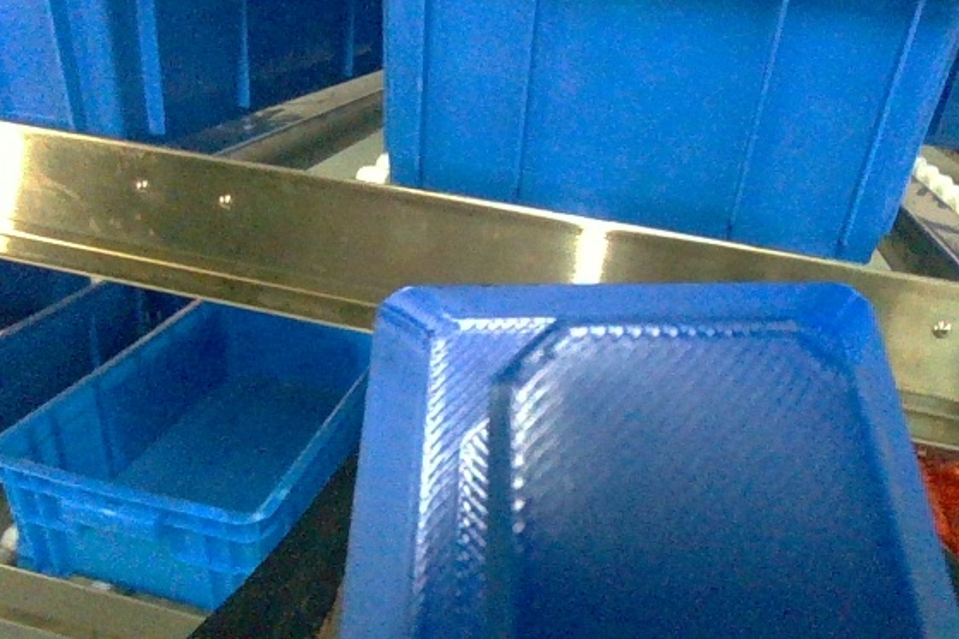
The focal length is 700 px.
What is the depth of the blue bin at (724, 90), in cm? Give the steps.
Real span ≈ 30.8 cm
Edges: (387, 48), (930, 116)
Span in the image = √((930 - 387)² + (116 - 48)²) = 547 px
Distance = focal length × real span / span in the image = 700 × 30.8 / 547 = 39.4 cm
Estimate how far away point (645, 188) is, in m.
0.42
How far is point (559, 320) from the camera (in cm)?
7.9
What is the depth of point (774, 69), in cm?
37.4
